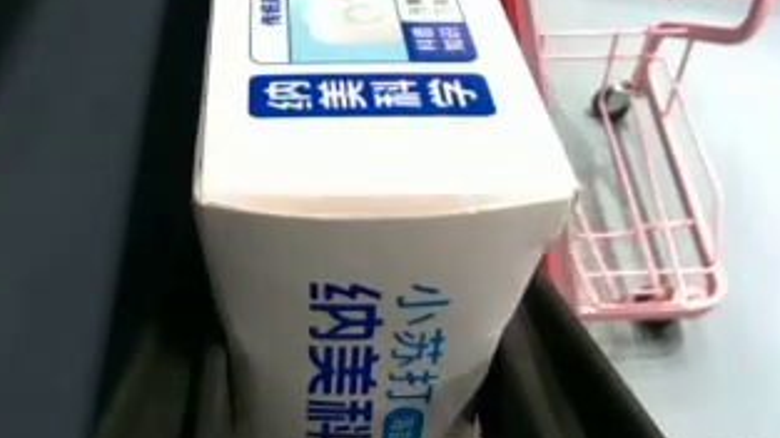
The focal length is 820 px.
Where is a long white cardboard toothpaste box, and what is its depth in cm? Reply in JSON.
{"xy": [385, 185], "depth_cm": 8.2}
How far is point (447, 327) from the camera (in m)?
0.092
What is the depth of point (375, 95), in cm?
9.3
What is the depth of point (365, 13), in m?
0.107
